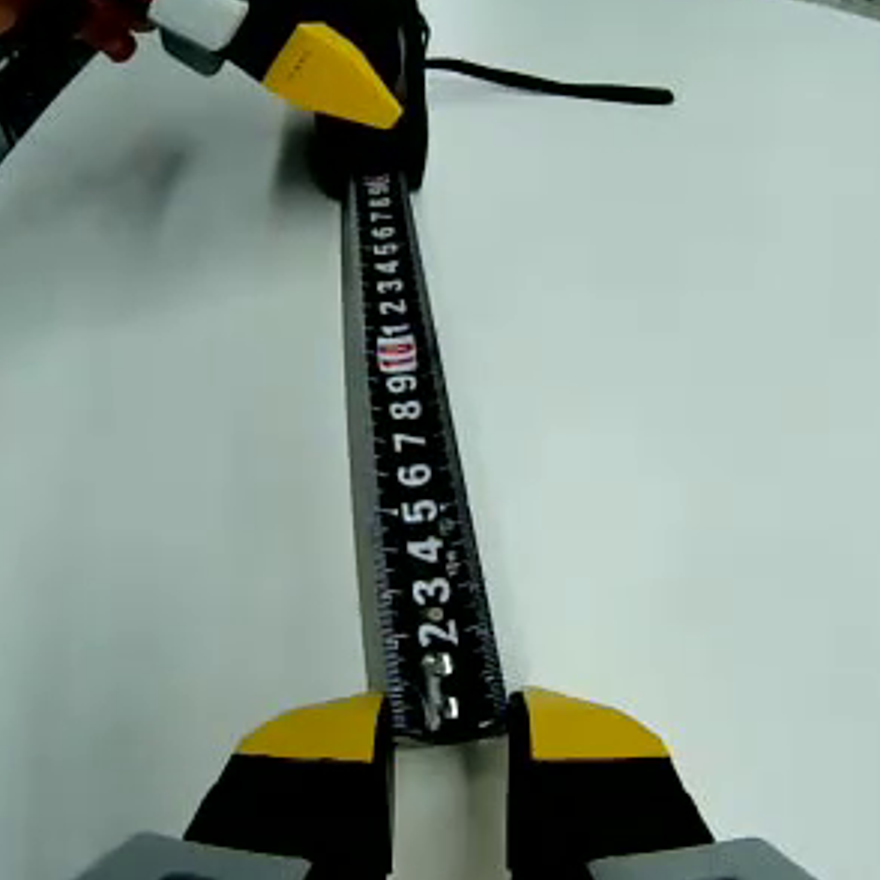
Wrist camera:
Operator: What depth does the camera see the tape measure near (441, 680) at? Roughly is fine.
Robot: 4 in
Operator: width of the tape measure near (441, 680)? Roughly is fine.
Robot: 1 in
